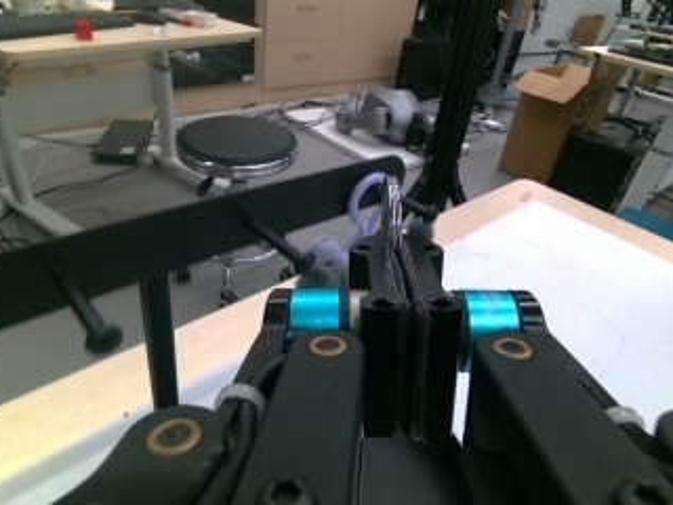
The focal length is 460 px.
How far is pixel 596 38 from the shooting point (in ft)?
13.662

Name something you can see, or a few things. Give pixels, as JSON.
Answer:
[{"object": "small metal ring", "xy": [392, 209]}]

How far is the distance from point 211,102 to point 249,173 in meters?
1.739

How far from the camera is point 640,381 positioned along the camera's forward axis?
385 millimetres

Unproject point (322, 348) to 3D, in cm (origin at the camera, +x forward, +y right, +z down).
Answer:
(7.2, -0.2, 1.5)

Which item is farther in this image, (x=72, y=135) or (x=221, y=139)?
(x=72, y=135)

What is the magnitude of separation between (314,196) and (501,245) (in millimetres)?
405

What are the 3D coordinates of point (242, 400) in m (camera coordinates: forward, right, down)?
(0.066, -0.013, 0.021)

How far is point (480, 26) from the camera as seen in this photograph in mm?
1282

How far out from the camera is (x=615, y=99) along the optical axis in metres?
3.755

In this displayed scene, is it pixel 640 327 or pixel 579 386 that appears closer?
pixel 579 386

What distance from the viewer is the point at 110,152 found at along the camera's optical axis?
6.564ft

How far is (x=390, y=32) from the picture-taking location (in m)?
3.255

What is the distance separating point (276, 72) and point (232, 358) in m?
2.753

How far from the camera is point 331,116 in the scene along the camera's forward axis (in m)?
2.760

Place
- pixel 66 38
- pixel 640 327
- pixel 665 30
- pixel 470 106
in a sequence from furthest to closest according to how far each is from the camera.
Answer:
pixel 665 30
pixel 470 106
pixel 66 38
pixel 640 327

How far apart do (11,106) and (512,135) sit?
6.892 ft

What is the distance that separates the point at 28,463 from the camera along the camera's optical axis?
28.8cm
